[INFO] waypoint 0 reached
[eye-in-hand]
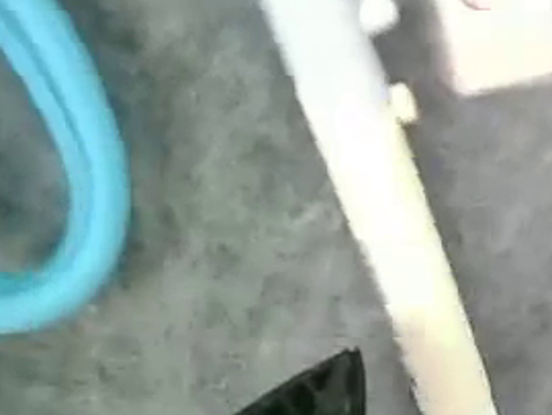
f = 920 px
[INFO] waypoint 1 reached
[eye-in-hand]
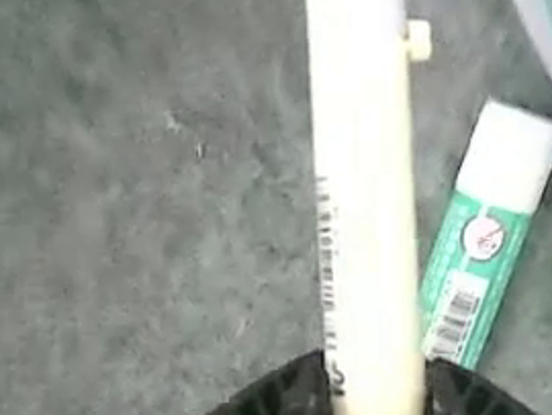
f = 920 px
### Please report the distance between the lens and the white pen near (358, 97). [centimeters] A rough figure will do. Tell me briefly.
The depth is 13 centimetres.

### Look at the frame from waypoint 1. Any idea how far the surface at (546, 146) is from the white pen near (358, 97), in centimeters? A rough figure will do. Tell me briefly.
It comes to 9 centimetres.

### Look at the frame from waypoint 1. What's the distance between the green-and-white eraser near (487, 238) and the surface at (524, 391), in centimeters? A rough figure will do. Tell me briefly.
Around 5 centimetres, point to point.

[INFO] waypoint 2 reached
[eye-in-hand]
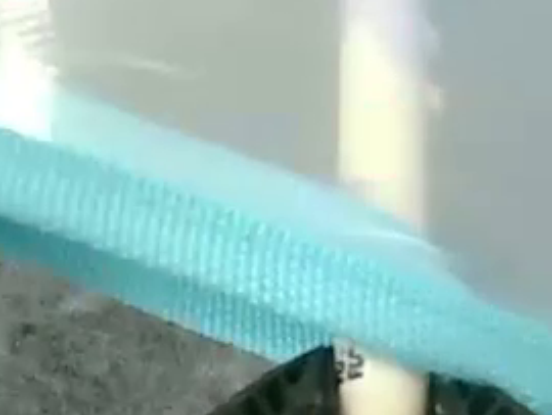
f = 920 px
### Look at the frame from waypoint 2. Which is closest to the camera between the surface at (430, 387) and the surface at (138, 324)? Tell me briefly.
That would be the surface at (430, 387).

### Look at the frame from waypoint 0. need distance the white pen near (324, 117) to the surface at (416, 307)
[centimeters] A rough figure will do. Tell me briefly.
I get 3 centimetres.

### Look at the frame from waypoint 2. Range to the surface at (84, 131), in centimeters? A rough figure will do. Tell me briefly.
Its depth is about 15 centimetres.

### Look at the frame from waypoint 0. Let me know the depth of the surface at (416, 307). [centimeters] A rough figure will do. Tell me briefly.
It's 15 centimetres away.

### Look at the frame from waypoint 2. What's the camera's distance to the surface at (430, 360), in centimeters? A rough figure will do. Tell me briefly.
Roughly 13 centimetres from the viewpoint.

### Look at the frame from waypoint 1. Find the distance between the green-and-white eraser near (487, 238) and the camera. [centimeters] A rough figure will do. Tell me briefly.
Depth: 21 centimetres.

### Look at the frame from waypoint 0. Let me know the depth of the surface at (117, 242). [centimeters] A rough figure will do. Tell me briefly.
Approximately 14 centimetres.

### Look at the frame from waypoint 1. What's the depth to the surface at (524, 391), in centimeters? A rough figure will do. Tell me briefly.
I'd estimate 23 centimetres.

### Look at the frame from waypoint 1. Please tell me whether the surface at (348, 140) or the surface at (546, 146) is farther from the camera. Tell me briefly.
The surface at (546, 146) is farther.

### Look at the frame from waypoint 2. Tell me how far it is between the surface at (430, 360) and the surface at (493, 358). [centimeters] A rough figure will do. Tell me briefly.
approx 1 centimetre

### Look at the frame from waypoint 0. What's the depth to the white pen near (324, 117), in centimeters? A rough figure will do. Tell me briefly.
I'd estimate 14 centimetres.

